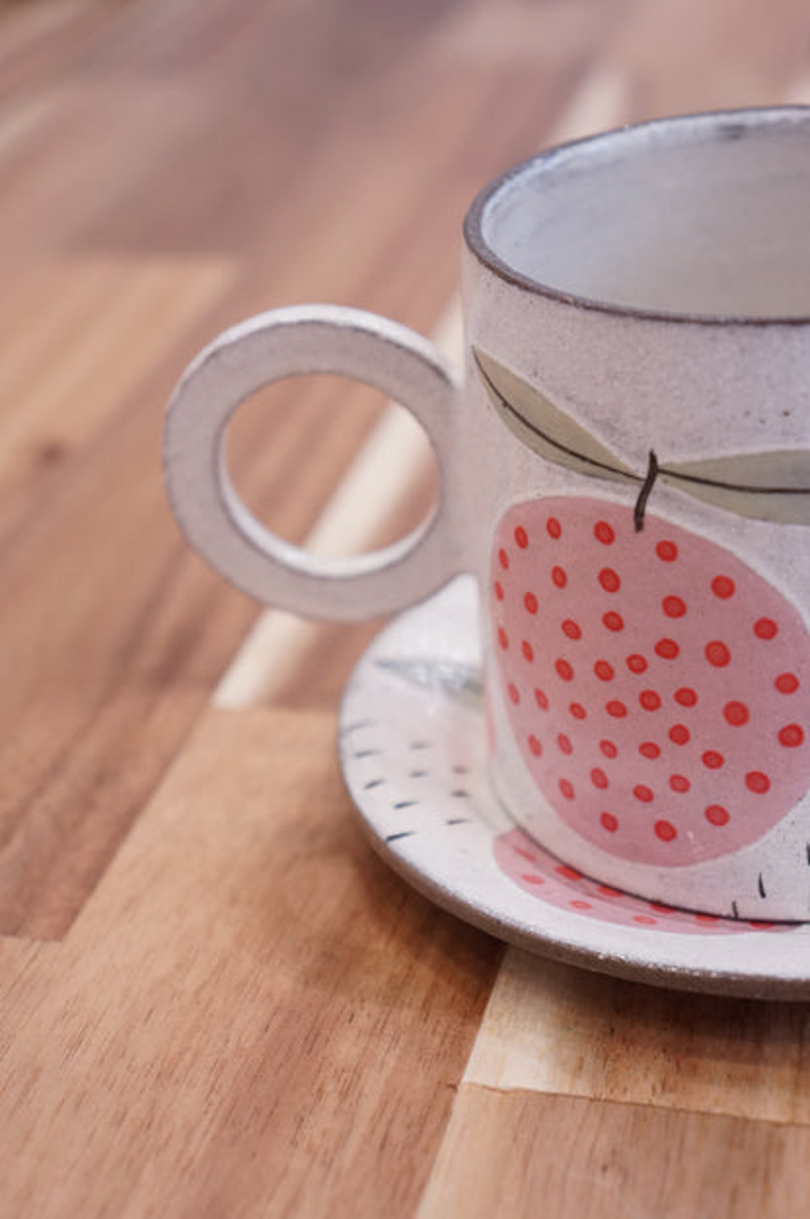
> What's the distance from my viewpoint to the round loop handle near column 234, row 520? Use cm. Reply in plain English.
Looking through the camera, the round loop handle near column 234, row 520 is about 33.3 cm away.
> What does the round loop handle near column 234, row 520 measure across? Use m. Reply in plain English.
Width-wise, the round loop handle near column 234, row 520 comes in at 0.042 m.
